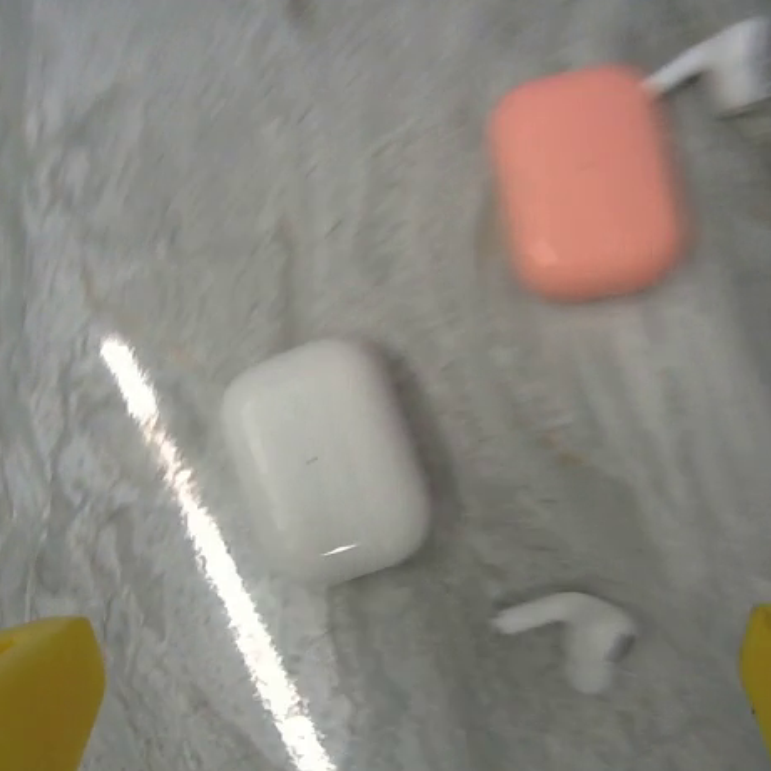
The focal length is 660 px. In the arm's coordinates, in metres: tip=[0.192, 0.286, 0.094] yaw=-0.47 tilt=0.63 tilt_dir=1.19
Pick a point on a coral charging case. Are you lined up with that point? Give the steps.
Coral charging case: pixel (576, 137)
Where the gripper would land if lowered vertically: (441, 579)
Gap right in the image ≈ 0.036 m
Gap up in the image ≈ 0.109 m
Image right, in the arm's axes = (cos(yaw), sin(yaw)) = (cos(-0.47), sin(-0.47)) = (0.892, -0.453)
Image up, in the arm's axes = (-sin(yaw), cos(yaw)) = (0.453, 0.892)
Move = gap right · image right + gap up · image up = 0.036 · (0.892, -0.453) + 0.109 · (0.453, 0.892) = (0.081, 0.081) m
Goal = tip + move = (0.192, 0.286) + (0.081, 0.081) = (0.273, 0.367) m
Length of the move = √(0.081² + 0.081²) = 0.115 m
Lined up (within 0.02 m)? 0.115 ≥ 0.02, so no
